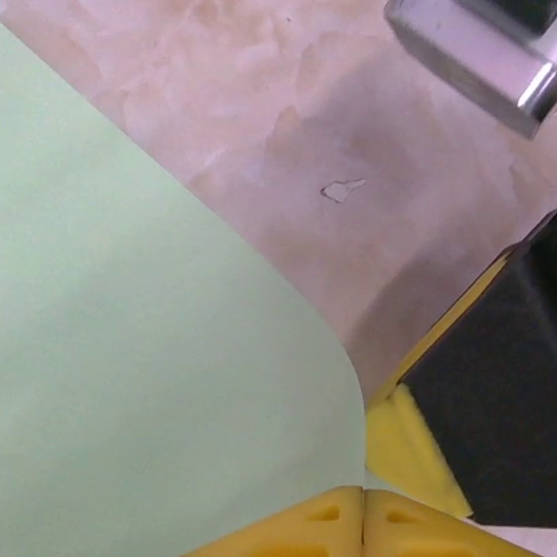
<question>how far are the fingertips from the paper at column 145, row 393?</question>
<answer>That's about 7.4 cm.</answer>
